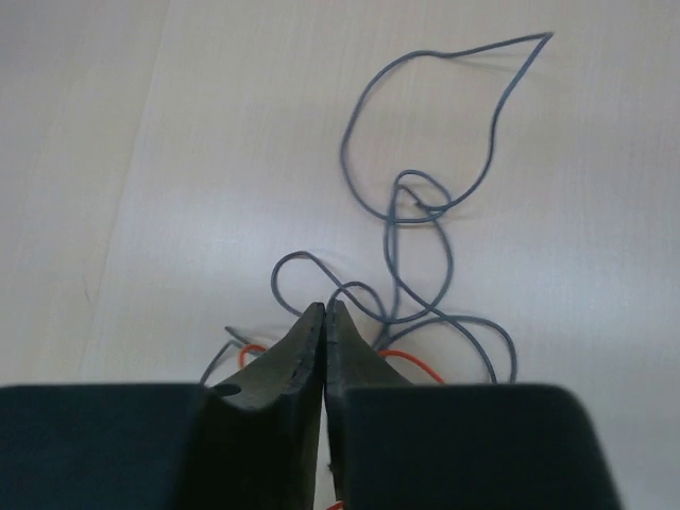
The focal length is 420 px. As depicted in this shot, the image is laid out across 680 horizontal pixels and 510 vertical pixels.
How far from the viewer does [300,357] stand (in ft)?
0.306

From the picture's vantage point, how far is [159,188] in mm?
211

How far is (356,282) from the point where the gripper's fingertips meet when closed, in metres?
0.039

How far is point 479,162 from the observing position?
182 millimetres

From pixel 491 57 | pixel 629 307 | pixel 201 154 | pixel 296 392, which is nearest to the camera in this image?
pixel 296 392

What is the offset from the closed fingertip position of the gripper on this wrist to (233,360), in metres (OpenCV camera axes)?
(-0.044, 0.027, 0.041)

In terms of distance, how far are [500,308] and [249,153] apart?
0.135 meters

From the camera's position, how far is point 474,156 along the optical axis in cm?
18.3

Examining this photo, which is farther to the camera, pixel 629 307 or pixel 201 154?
pixel 201 154

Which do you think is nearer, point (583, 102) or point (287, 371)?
point (287, 371)

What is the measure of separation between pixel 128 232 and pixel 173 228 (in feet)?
0.084

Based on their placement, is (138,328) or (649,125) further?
(138,328)

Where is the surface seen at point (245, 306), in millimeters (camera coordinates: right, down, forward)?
(-44, 22, 193)

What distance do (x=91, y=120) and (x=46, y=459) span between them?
24.2 centimetres

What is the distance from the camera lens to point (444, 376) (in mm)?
172

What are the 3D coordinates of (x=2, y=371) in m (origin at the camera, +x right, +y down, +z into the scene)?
(-0.174, 0.058, 0.212)

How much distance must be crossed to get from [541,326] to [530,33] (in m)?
0.130

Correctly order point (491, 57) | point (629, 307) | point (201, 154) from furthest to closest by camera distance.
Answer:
1. point (201, 154)
2. point (491, 57)
3. point (629, 307)

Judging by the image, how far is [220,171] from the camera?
0.675ft

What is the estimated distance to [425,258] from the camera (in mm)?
181

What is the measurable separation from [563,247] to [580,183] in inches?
1.10

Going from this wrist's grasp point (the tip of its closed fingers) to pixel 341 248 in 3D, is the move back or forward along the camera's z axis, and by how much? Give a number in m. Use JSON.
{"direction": "forward", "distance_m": 0.039}

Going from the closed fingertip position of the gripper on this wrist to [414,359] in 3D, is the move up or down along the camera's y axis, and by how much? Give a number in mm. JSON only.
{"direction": "down", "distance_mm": 23}

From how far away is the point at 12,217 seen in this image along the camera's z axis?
225 mm

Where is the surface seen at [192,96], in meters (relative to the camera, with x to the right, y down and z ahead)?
(-0.077, -0.083, 0.215)

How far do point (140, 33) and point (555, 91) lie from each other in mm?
214

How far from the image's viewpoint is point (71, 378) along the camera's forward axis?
20.4cm
